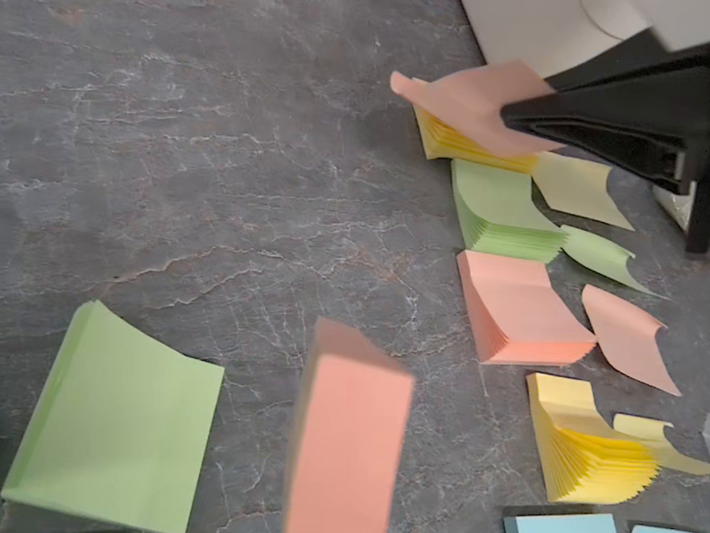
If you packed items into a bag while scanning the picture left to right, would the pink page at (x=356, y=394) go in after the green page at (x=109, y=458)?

Yes

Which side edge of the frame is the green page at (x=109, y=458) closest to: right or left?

Left

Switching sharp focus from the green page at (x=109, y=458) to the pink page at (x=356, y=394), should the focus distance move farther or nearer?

Nearer

